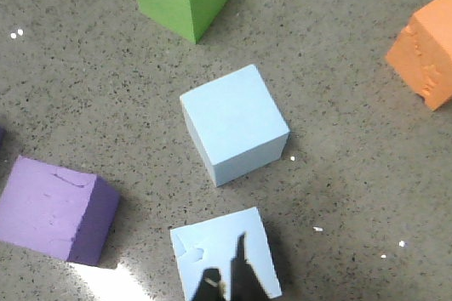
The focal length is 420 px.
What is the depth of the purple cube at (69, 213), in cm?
28.9
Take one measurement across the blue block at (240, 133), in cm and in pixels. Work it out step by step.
Real span ~ 7.6 cm
Edges: (215, 80), (256, 168)
Span in pixels = sqrt((256 - 215)**2 + (168 - 80)**2) = 97 px
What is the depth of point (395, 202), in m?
0.337
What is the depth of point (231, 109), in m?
0.293
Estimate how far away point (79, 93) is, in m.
0.363
